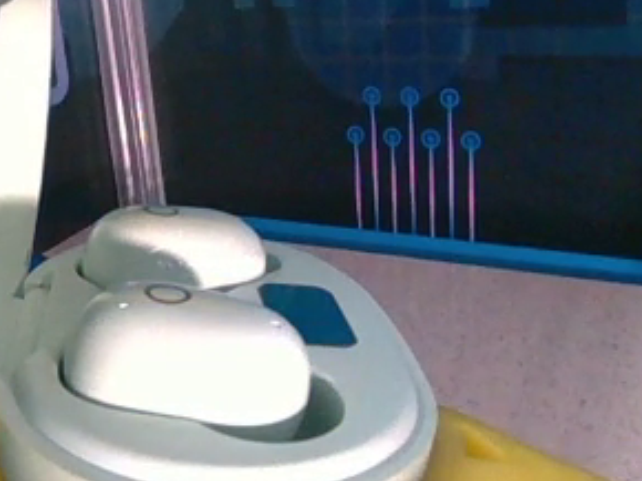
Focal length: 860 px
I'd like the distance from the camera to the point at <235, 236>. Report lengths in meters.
0.097 m
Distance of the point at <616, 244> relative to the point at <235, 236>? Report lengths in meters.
0.726 m
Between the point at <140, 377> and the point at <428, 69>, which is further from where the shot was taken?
the point at <428, 69>
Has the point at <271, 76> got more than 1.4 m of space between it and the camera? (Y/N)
N
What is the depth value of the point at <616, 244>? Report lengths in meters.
0.776 m
